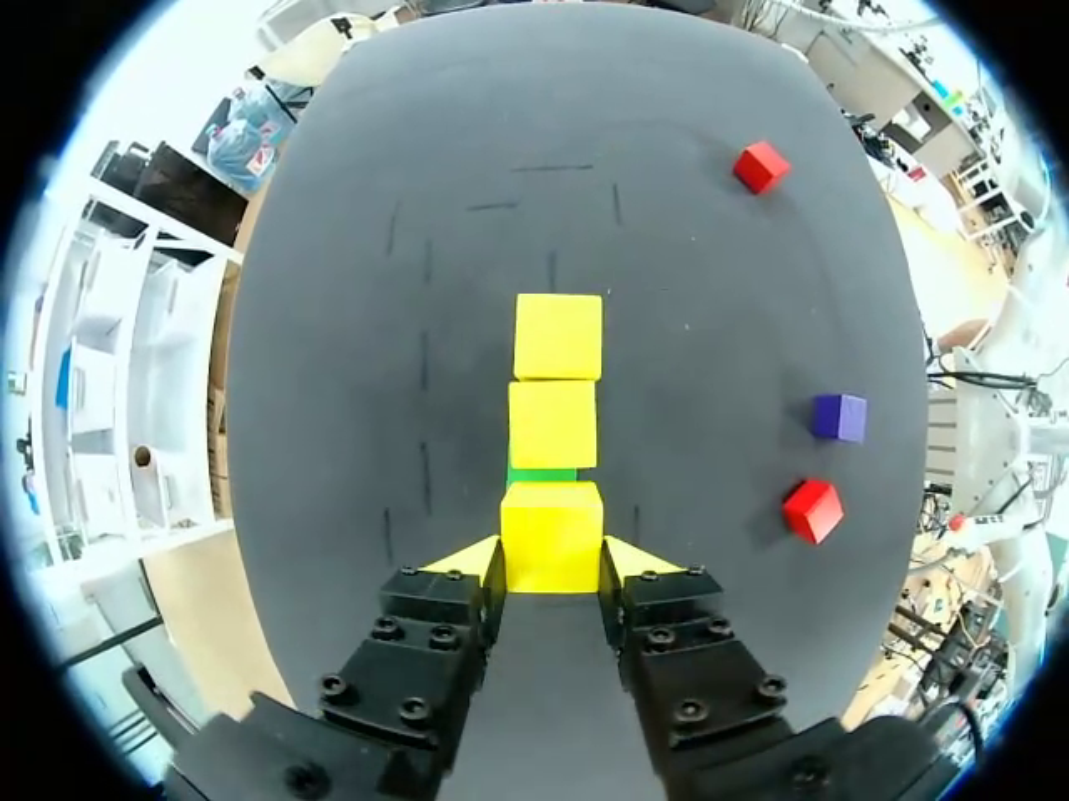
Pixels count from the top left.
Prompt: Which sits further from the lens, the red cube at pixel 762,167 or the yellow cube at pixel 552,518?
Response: the red cube

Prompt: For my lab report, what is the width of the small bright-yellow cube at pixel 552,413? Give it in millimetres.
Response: roughly 29 millimetres

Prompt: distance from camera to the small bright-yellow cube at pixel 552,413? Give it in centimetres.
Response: roughly 12.1 centimetres

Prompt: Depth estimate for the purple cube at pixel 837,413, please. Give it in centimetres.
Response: roughly 17.5 centimetres

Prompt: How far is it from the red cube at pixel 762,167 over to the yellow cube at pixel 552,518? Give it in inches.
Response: roughly 10.9 inches

